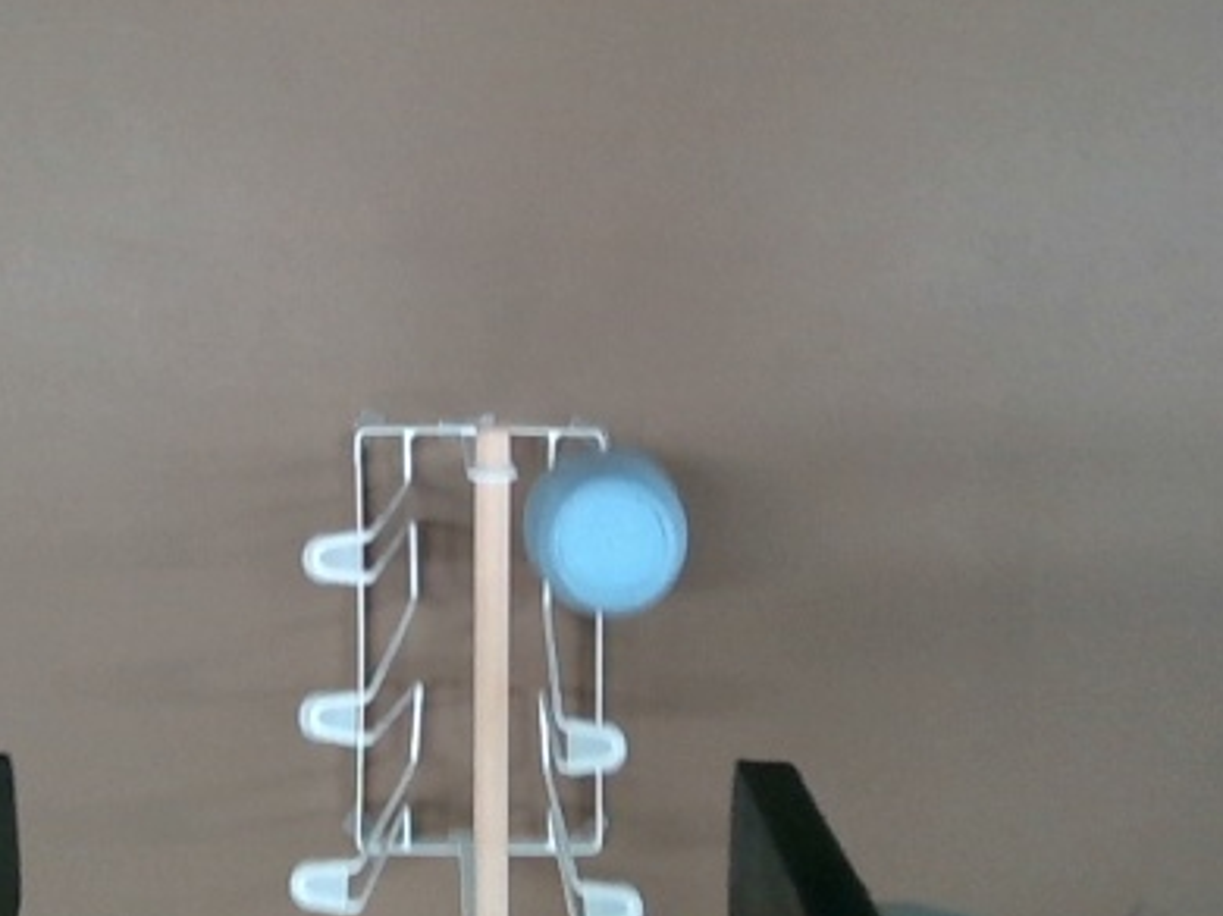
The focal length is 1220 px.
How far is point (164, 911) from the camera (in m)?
0.666
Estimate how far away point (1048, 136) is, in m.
0.649
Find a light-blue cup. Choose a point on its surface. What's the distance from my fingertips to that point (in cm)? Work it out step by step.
Where the fingertips would meet: pixel (372, 834), depth ≈ 16.4 cm
Light-blue cup: pixel (603, 516), depth ≈ 49.4 cm
Ahead = object depth − fingertip depth = 49.4 − 16.4 = 33.0 cm
Right of the fingertips ≈ 7.3 cm
Down from the fingertips ≈ -0.5 cm
Straight-line distance = √(ahead² + right² + down²) = √(33.0² + 7.3² + (-0.5)²) = 33.8 cm
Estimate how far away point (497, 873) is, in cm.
48.7
